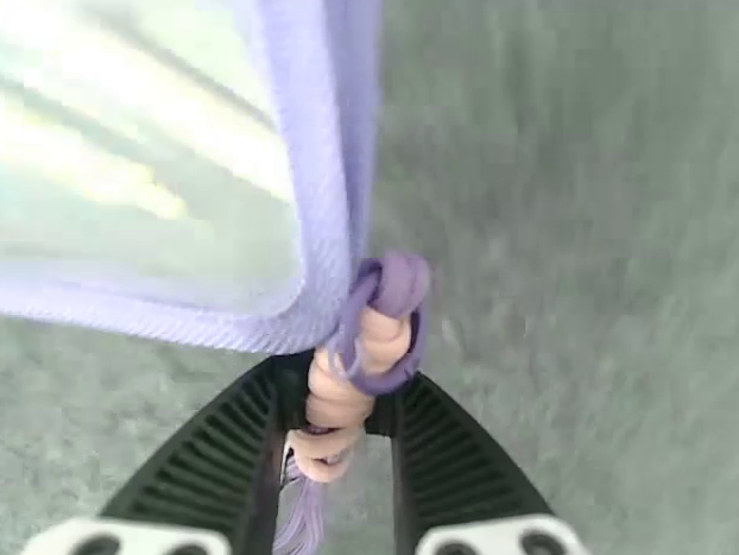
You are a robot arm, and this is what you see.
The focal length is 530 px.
Prompt: Depth reading at the grey felt at (580, 229)?
Response: 6.9 inches

Prompt: Length of the straight line joining the spot at (630, 177) and the grey felt at (580, 229)?
Response: 0.9 inches

Prompt: how far away is the spot at (501, 195) from the camera in this shot
Response: 6.8 inches

Prompt: the camera and the spot at (423, 46) less than 20 inches apart? Answer yes or no.
Response: yes

Prompt: Which of the spot at (376, 518) and the spot at (86, 202) is at the front, depth-wise?
Response: the spot at (86, 202)

Prompt: Of the spot at (95, 200) and the spot at (366, 524), which lies nearer to the camera?
Response: the spot at (95, 200)

Prompt: what depth is the spot at (630, 177) at
Response: 6.7 inches

Prompt: What distance separates the spot at (86, 202) from the spot at (366, 524)?
Response: 5.7 inches

